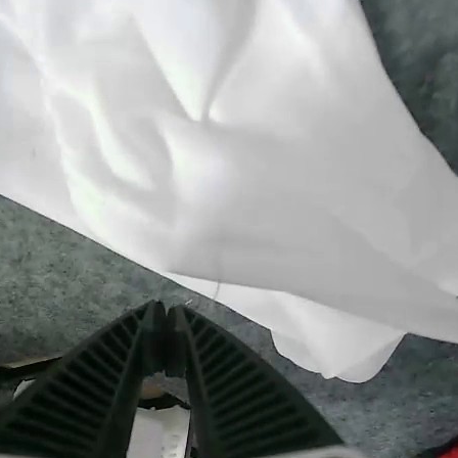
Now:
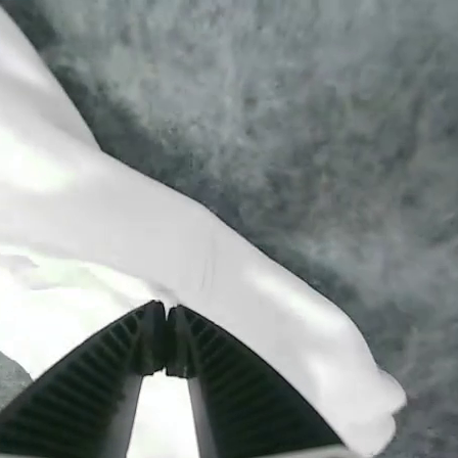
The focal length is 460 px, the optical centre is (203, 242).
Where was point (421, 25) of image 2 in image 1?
out of view
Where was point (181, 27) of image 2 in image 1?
out of view
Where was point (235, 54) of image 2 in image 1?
out of view
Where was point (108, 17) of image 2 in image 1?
out of view
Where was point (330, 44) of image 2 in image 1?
out of view
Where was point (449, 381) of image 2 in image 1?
out of view
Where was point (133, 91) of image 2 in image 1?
out of view
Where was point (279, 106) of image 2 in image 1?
out of view
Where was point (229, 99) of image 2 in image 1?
out of view
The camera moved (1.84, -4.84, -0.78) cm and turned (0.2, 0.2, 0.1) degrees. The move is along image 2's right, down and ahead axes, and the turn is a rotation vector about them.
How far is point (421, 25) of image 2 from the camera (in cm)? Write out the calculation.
Match in image 1: out of view, so can't triangulate
Depth by eye: about 10.3 cm
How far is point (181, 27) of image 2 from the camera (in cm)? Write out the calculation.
Match in image 1: out of view, so can't triangulate
Depth by eye: about 10.8 cm
